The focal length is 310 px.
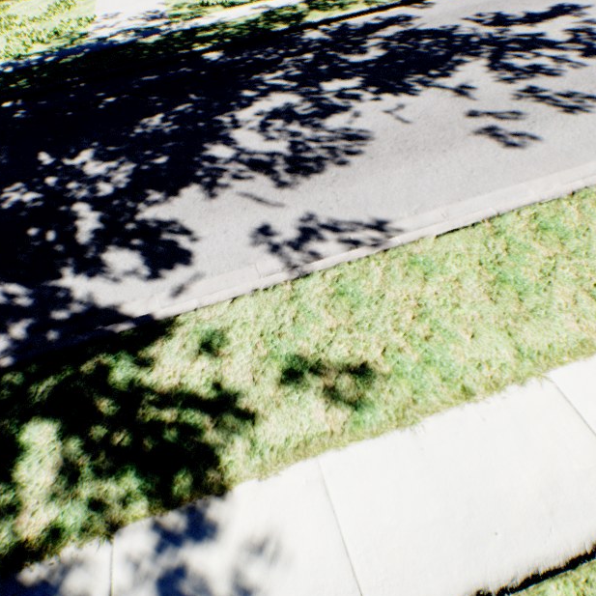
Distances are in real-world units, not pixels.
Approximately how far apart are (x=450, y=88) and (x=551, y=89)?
176cm

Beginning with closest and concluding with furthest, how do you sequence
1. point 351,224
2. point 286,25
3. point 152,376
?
point 152,376 → point 351,224 → point 286,25

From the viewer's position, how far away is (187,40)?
372 inches

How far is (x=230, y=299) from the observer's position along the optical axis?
3.70 m

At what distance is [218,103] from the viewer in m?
6.97

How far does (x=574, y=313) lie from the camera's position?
3.18 meters

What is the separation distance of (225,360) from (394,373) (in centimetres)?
172

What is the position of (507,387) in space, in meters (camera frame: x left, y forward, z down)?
(-1.91, 2.84, 0.82)

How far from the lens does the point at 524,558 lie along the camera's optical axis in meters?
2.18

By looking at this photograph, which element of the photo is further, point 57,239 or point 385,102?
point 385,102

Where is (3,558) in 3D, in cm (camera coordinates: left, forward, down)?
(238, 245, 211)

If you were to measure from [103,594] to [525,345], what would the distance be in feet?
13.6

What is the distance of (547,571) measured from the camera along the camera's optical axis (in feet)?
6.99

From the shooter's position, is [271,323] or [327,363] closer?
[327,363]

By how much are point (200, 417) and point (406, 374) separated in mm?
2022

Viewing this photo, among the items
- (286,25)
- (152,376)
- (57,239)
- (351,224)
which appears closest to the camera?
(152,376)

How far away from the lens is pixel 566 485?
7.85 ft

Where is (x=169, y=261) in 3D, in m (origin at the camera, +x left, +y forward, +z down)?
(1.81, 4.33, -0.51)

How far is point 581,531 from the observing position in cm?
223

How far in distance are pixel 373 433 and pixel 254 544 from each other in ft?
4.18

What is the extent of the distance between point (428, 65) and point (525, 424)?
771cm

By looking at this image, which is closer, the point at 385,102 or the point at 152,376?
the point at 152,376

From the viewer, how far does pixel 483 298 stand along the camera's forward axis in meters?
3.38
